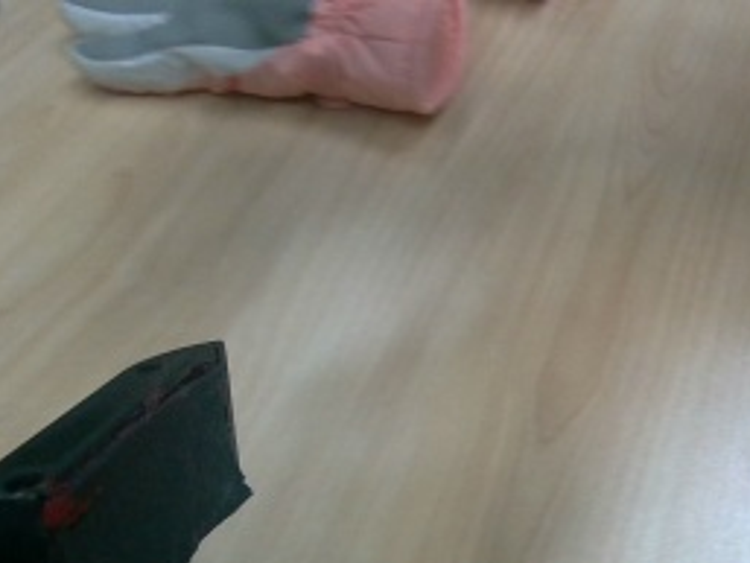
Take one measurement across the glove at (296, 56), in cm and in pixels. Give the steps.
Real span ≈ 19.1 cm
Opposite edges: (71, 56), (462, 56)
Span in the image = 462 - 71 = 391 px
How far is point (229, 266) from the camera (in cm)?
26.7
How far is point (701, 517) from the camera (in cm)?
21.6
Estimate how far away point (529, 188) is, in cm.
29.2
